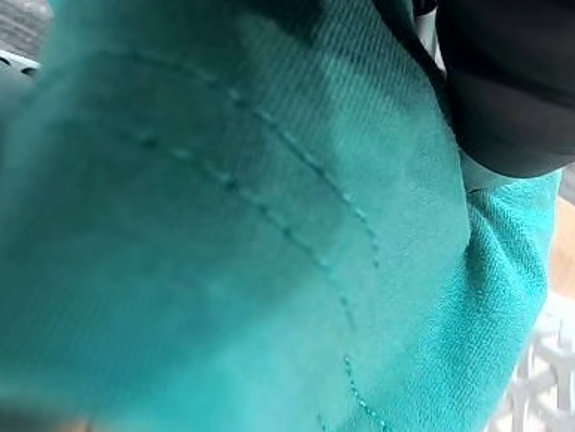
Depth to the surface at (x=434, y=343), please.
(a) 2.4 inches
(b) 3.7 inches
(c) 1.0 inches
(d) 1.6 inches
b
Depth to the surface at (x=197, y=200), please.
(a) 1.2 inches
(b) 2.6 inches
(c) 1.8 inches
b
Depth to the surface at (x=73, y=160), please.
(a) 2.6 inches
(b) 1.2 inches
a
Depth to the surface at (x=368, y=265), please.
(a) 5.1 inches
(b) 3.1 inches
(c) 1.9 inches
b
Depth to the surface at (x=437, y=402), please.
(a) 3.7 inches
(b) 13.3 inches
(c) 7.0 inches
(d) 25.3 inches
a
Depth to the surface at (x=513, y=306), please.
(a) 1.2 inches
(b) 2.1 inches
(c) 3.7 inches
c
